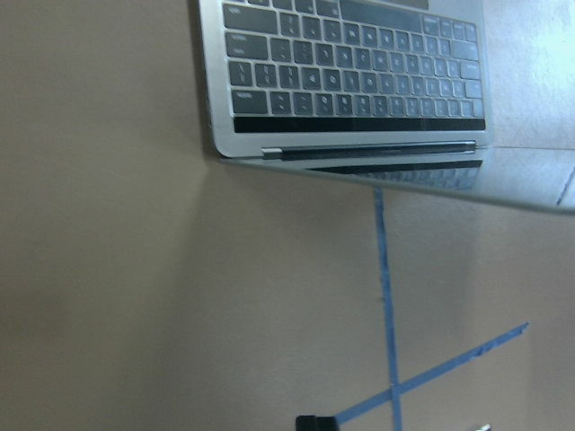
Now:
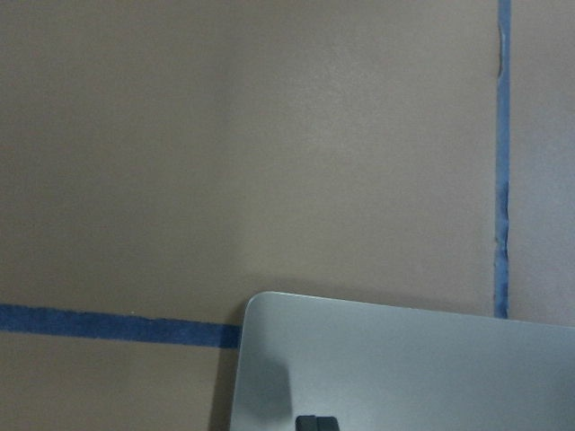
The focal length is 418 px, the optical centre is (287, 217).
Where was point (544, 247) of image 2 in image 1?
out of view
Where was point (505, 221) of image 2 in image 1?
out of view
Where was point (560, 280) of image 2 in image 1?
out of view
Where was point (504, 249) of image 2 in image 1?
out of view
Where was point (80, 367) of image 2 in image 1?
out of view
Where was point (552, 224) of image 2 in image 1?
out of view
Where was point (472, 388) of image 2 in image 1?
out of view
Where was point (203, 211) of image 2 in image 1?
out of view
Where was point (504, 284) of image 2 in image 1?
out of view
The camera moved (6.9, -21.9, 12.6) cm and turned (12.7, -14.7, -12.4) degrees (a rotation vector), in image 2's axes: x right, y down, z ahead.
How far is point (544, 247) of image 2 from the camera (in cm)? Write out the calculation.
Same point in image 1: out of view, so can't triangulate
Depth ≈ 24.7 cm
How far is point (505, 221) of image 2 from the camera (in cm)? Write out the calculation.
Same point in image 1: out of view, so can't triangulate
Depth ≈ 24.0 cm
